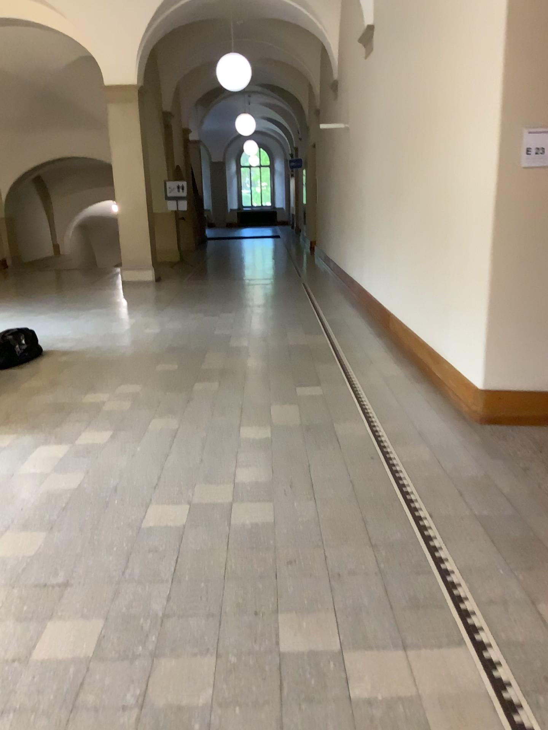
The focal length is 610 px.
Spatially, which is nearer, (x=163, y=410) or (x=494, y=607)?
(x=494, y=607)

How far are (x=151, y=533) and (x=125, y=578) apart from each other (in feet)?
1.09

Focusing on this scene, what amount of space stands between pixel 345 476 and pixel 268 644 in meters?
1.29

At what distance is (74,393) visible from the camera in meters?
4.54

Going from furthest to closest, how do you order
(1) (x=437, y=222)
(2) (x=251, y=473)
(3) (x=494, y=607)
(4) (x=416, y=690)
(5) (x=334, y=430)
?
(1) (x=437, y=222) > (5) (x=334, y=430) > (2) (x=251, y=473) > (3) (x=494, y=607) > (4) (x=416, y=690)

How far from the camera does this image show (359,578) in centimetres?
230

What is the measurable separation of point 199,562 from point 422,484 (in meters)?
1.22

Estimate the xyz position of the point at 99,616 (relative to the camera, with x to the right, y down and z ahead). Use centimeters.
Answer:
(-60, 91, 212)

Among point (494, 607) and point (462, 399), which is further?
point (462, 399)

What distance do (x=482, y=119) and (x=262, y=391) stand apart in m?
2.32

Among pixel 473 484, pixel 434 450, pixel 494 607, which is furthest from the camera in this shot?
pixel 434 450

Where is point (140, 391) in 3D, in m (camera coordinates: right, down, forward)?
(-1.00, 0.25, 4.57)

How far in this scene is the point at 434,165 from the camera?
4.34 m

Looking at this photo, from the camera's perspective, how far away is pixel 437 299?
14.7 ft

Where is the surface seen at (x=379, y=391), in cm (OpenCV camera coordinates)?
(79, 25, 446)

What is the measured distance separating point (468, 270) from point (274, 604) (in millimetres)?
2622

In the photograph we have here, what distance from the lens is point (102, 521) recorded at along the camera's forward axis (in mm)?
2750

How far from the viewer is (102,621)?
6.84 feet

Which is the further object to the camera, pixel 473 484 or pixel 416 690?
pixel 473 484

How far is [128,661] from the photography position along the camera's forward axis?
1904 mm

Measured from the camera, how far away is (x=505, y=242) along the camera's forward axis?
3525 millimetres

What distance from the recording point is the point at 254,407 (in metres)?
4.18

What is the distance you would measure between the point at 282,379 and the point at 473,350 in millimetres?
1498
